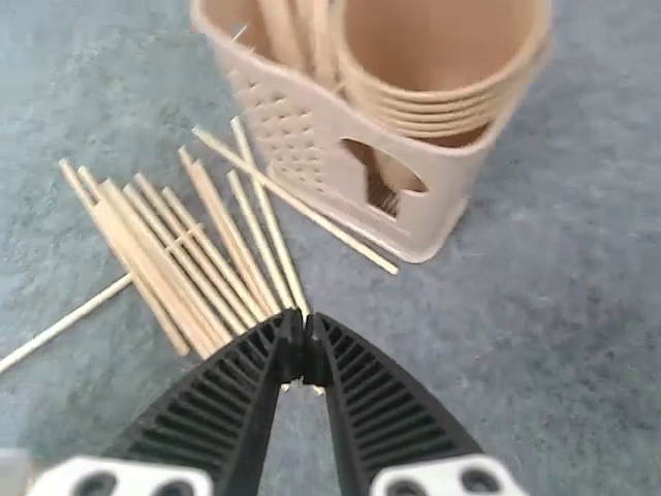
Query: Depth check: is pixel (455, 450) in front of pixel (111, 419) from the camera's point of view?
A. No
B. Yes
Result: B
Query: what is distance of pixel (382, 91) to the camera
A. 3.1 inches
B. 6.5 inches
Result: B
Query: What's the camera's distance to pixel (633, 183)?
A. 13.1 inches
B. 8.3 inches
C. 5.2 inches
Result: A
